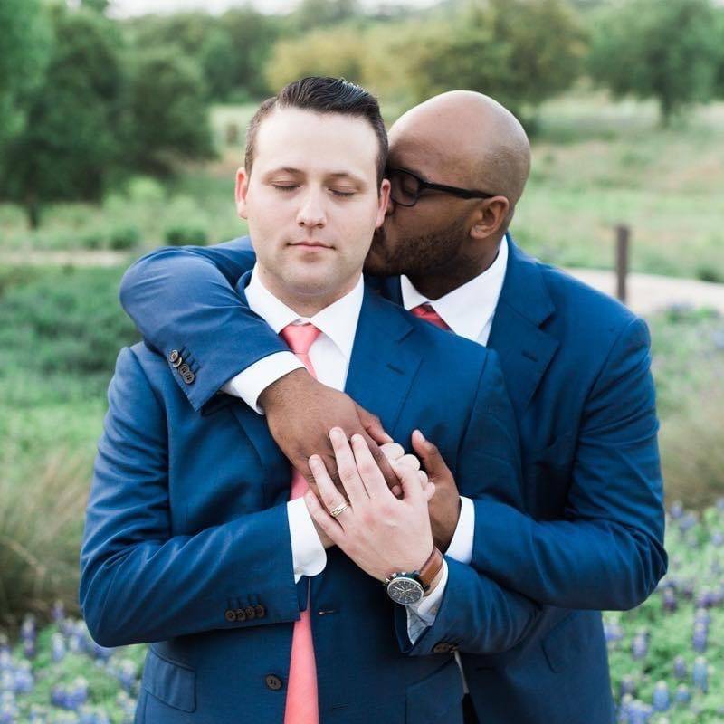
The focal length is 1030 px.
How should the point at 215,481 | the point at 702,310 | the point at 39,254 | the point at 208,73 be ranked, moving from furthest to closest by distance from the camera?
the point at 208,73, the point at 39,254, the point at 702,310, the point at 215,481

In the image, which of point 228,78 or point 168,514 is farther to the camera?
point 228,78

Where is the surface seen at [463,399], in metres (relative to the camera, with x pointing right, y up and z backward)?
(0.20, -0.07, -2.00)

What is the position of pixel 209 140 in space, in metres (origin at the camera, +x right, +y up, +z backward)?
(-5.18, 7.52, -35.03)

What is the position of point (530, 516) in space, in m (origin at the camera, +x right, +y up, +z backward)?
(0.38, -0.35, -2.35)

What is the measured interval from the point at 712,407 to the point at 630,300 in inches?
339

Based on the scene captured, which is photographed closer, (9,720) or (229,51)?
(9,720)

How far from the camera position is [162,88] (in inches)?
1308

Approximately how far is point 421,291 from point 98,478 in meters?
0.89

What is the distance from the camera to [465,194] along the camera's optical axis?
7.52ft

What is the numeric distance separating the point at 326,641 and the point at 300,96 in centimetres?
102

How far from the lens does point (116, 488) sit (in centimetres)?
190

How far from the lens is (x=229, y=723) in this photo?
192 centimetres

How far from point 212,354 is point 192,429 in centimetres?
15

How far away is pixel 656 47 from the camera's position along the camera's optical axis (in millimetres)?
42656

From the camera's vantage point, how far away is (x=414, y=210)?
2266 millimetres

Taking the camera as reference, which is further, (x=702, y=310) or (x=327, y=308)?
(x=702, y=310)

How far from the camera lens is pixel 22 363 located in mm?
12781

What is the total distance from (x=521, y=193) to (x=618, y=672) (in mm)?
2251

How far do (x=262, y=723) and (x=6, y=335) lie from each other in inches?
506

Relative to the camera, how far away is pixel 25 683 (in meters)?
3.88

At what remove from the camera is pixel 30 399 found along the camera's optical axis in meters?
10.8

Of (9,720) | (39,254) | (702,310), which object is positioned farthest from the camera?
(39,254)
